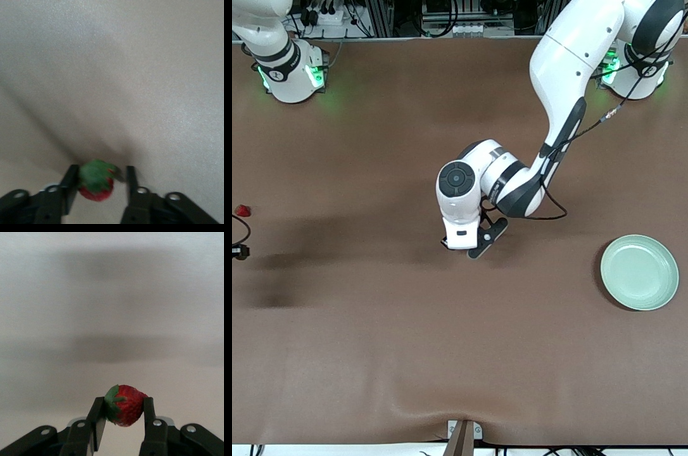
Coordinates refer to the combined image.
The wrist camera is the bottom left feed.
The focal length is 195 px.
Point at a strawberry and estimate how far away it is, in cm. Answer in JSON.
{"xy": [126, 408], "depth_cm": 14.3}
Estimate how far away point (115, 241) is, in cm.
20.7
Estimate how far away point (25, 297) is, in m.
0.246
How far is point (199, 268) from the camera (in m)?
0.209
